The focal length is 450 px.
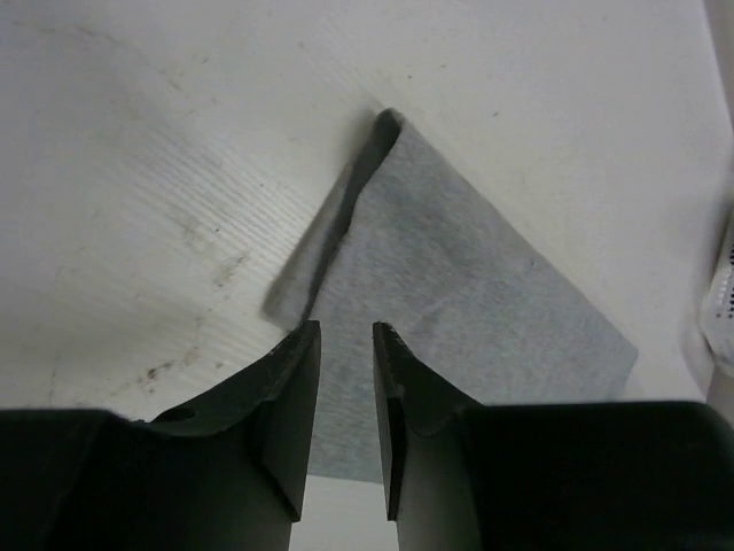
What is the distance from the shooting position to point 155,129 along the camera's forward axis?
16.3 centimetres

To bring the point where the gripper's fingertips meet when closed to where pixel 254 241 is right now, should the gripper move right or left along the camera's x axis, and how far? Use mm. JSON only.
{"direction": "left", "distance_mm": 40}

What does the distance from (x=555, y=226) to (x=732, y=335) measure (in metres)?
0.45

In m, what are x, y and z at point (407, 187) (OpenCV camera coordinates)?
(0.027, -0.052, 0.246)

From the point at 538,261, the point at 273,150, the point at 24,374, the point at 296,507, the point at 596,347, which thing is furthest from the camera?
the point at 596,347

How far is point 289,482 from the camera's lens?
9.7cm

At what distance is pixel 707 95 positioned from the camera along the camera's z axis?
0.55 metres

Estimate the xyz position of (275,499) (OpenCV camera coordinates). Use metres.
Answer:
(-0.016, 0.041, 0.084)

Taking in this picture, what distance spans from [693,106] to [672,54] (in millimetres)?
94

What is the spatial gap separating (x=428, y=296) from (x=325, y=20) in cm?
15.1

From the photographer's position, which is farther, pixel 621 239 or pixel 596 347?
pixel 621 239

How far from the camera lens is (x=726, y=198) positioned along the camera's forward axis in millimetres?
656

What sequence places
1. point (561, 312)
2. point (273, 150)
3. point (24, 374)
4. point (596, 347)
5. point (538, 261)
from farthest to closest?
point (596, 347), point (561, 312), point (538, 261), point (273, 150), point (24, 374)

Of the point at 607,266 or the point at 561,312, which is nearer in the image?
the point at 561,312

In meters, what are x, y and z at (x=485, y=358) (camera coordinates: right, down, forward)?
(0.082, 0.049, 0.288)

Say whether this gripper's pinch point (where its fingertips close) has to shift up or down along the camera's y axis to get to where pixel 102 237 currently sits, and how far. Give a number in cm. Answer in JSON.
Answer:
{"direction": "up", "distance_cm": 3.2}

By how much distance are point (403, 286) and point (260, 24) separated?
0.14 m

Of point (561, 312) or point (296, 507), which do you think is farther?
point (561, 312)

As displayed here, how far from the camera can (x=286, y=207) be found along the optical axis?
20.0 cm

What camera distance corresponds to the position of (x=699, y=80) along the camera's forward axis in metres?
0.53

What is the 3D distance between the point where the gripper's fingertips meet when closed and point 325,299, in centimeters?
7.1

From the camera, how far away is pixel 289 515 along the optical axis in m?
0.10

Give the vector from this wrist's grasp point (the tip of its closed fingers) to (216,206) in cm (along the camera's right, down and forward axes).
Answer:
(-5.3, -4.7, 3.1)

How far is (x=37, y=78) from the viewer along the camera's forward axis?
14.0 cm

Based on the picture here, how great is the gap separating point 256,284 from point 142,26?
104 millimetres

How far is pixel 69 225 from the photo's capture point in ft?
0.49

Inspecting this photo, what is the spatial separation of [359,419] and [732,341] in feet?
2.08
